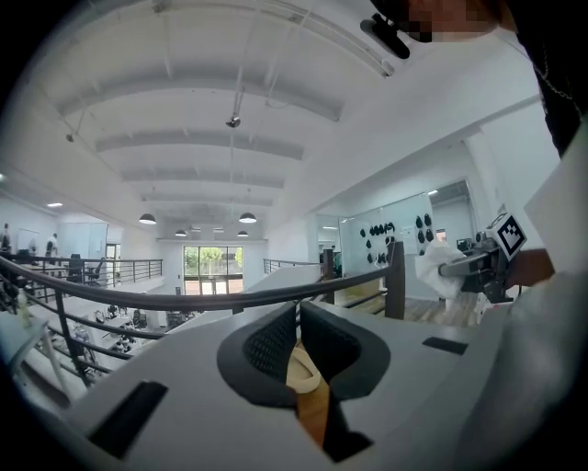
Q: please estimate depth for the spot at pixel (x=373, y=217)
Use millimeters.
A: 3502
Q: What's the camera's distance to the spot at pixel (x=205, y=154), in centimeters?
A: 278.8
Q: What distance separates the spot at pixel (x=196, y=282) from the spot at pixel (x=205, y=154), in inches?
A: 254.9
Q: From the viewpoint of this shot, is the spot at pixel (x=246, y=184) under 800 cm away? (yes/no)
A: yes
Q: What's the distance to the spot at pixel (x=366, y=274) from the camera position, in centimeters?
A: 103.9
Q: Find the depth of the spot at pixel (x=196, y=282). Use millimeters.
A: 6245
